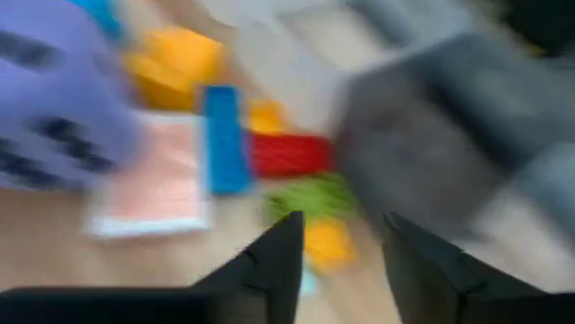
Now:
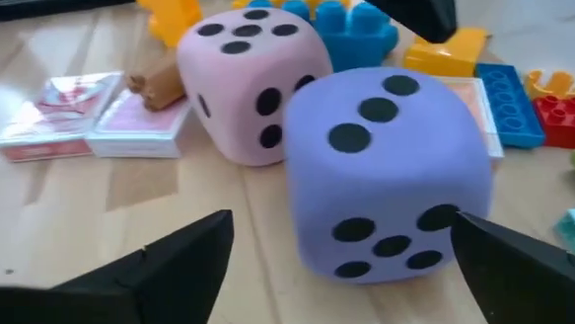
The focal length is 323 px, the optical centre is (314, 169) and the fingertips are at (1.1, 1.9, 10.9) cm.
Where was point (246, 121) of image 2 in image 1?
out of view
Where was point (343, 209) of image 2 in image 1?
out of view
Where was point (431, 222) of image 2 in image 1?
out of view
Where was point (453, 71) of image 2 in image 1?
[176, 102]
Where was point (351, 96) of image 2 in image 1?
out of view
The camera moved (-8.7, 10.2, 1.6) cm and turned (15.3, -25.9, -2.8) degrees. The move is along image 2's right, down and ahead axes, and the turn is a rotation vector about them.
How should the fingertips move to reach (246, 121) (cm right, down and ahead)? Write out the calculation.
In image 1: out of view, so can't triangulate
Estimated depth ≈ 19.0 cm
Right of the camera = (x - centre x) × depth / focal length = (246 - 314) × 19.0 / 323 = -4.0 cm
Down from the camera = (y - centre y) × depth / focal length = (121 - 169) × 19.0 / 323 = -2.8 cm
Offset = (right, down, depth) - fingertips = (-4.0, -2.8, 19.0) - (1.1, 1.9, 10.9) = (-5.1, -4.7, 8.1) cm
Is that point where the fingertips would close? no
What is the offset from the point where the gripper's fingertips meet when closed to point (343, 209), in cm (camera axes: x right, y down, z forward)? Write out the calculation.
In image 1: out of view, so can't triangulate
Estimated depth ≈ 11.2 cm
Right of the camera = (x - centre x) × depth / focal length = (343 - 314) × 11.2 / 323 = 1.0 cm
Down from the camera = (y - centre y) × depth / focal length = (209 - 169) × 11.2 / 323 = 1.4 cm
Offset = (right, down, depth) - fingertips = (1.0, 1.4, 11.2) - (1.1, 1.9, 10.9) = (-0.1, -0.5, 0.3) cm
Is that point where the fingertips would close? yes
